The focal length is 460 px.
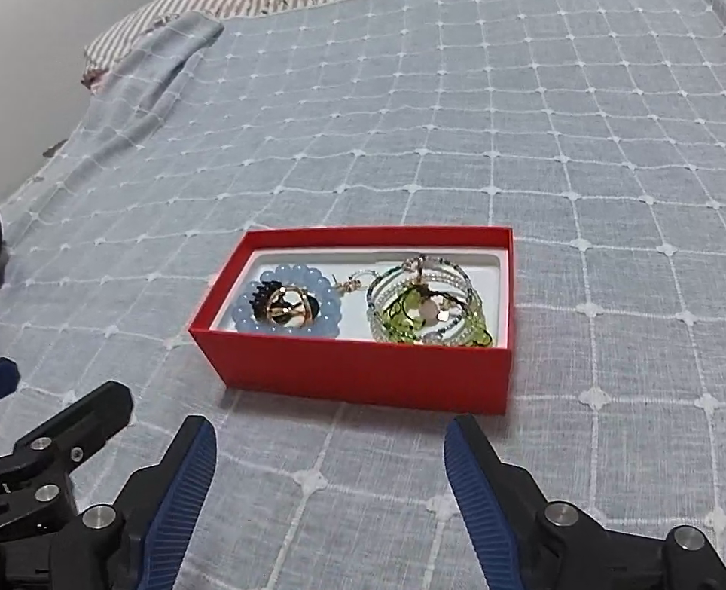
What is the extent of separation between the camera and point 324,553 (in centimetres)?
19.8

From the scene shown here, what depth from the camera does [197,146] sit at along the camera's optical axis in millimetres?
640

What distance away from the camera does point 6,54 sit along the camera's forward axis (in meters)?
1.24

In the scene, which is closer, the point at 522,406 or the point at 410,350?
the point at 410,350

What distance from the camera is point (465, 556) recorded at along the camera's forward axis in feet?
0.60

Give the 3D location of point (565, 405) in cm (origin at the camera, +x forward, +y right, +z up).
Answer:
(23.1, 11.1, -5.9)

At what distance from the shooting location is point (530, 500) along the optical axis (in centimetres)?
8.2

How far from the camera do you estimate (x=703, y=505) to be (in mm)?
164

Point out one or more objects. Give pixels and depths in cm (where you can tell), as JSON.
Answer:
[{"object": "red box", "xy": [370, 374], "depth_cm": 24.0}, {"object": "grey-blue checked cover", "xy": [649, 189], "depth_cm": 36.0}, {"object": "blue bead bracelet", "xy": [248, 317]}]

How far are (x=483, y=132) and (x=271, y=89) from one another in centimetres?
44.9

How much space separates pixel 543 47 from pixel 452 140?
311 mm

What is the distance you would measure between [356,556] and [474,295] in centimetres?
15.1

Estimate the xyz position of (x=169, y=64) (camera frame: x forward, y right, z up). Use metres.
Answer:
(0.834, -0.403, 0.493)

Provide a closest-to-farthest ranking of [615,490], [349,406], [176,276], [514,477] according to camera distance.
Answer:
[514,477] → [615,490] → [349,406] → [176,276]

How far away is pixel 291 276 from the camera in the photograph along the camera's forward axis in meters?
0.30

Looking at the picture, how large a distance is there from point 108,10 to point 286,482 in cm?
233.6

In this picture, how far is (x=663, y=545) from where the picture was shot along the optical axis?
6.5 centimetres
